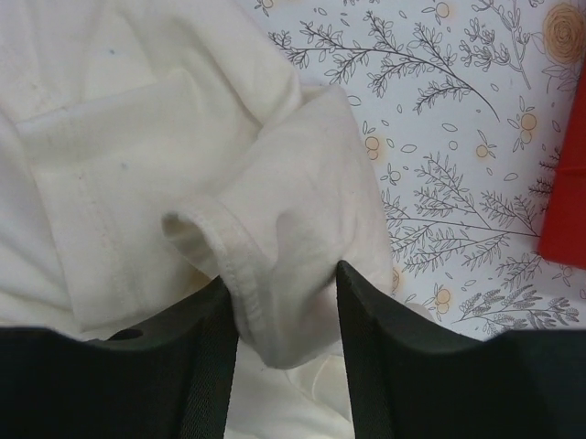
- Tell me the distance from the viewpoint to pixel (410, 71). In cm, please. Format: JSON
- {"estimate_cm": 21.2}
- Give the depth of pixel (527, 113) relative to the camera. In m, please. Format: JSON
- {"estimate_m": 0.238}
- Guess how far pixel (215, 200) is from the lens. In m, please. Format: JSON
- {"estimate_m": 0.110}
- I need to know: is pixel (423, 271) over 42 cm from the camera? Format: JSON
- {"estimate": false}
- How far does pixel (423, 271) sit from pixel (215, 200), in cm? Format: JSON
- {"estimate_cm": 16.1}
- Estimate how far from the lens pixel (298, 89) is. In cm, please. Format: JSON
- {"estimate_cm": 16.8}
